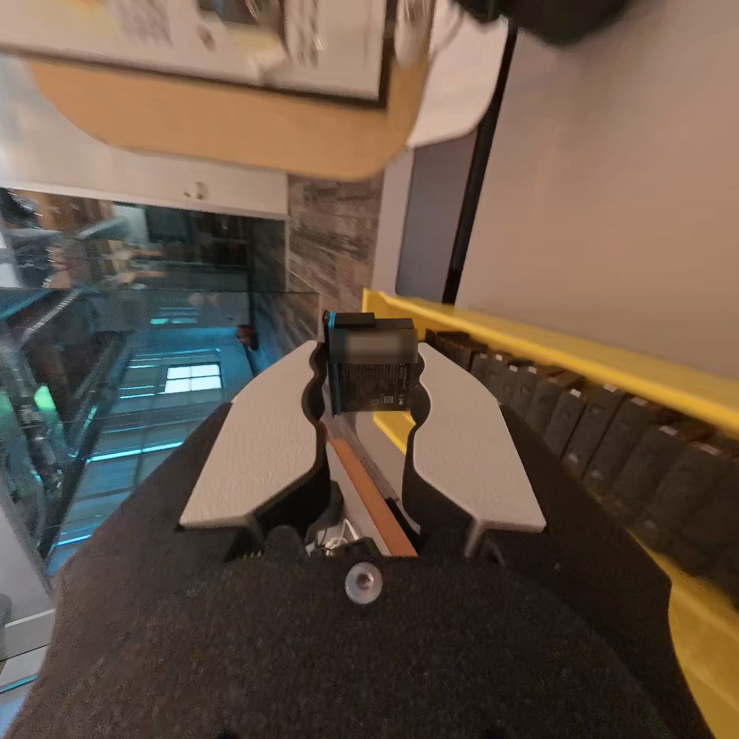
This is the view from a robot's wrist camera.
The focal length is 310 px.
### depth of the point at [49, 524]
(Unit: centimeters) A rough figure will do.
340 cm from the camera.

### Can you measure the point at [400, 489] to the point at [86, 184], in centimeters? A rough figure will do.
384 cm or so.

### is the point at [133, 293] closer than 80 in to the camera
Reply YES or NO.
NO

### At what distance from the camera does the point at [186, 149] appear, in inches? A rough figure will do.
I'd estimate 8 in.

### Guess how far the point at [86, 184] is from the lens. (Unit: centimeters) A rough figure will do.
Roughly 272 cm from the viewpoint.

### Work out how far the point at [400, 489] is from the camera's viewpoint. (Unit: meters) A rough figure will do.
The camera is 0.44 m from the point at [400, 489].

